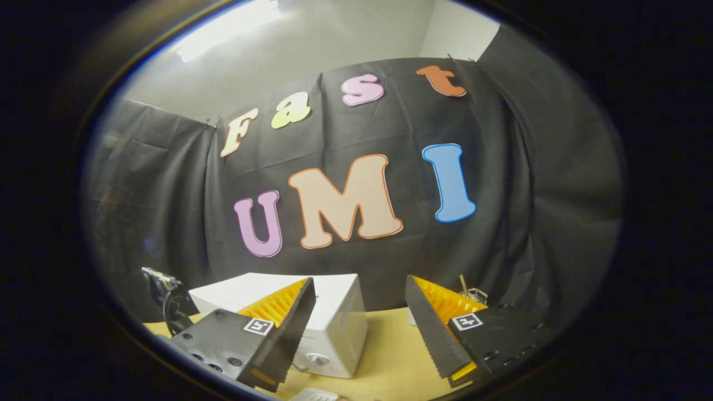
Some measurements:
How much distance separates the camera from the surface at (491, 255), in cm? 50 cm
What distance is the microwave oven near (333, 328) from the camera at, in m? 0.22 m
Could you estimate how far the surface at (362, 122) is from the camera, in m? 0.62 m
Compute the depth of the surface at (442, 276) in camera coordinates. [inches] 21 in
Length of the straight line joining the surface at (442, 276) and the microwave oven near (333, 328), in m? 0.46 m
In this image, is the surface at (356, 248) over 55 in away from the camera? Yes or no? no
